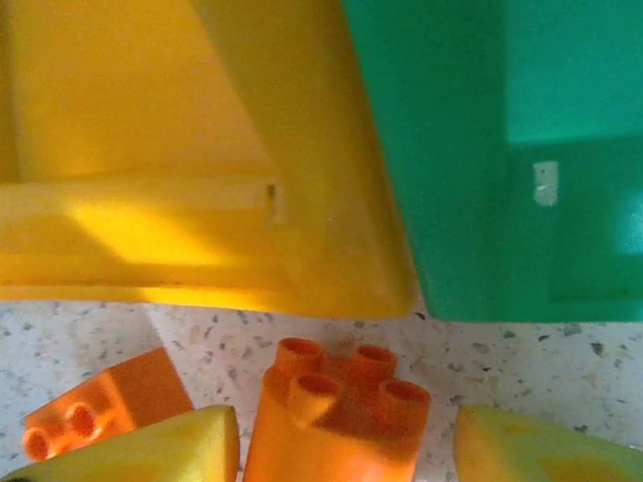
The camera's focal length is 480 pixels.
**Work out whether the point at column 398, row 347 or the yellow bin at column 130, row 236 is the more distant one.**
The point at column 398, row 347 is further.

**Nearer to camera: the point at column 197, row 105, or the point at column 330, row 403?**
It looks like the point at column 330, row 403 is nearer.

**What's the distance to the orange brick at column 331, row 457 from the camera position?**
Around 7.6 cm.

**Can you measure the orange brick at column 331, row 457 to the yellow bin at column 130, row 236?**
approx 4.7 cm

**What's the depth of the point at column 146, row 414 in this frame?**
Close to 10.8 cm.

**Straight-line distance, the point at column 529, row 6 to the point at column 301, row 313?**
About 6.5 cm, straight-line.

